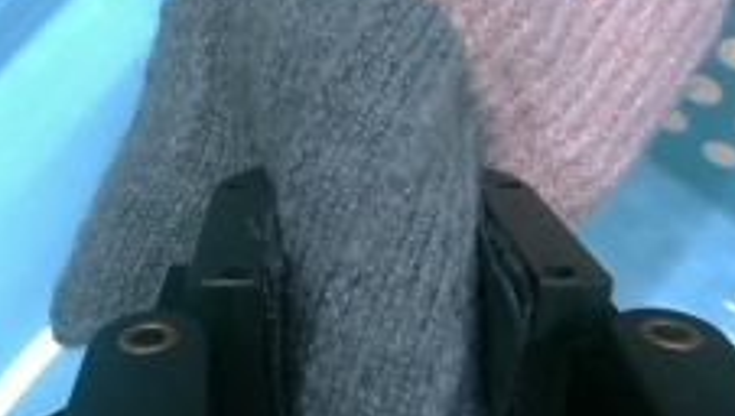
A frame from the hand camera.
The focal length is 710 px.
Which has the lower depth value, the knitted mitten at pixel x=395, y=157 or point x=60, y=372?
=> The knitted mitten at pixel x=395, y=157.
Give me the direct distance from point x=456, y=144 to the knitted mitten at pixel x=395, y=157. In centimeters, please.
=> Approx. 1.0 centimeters.
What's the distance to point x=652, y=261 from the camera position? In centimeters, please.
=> Approx. 19.2 centimeters.
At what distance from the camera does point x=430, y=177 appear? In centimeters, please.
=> Approx. 9.1 centimeters.
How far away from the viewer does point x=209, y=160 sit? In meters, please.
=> Approx. 0.113 meters.
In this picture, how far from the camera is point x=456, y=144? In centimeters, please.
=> Approx. 9.6 centimeters.
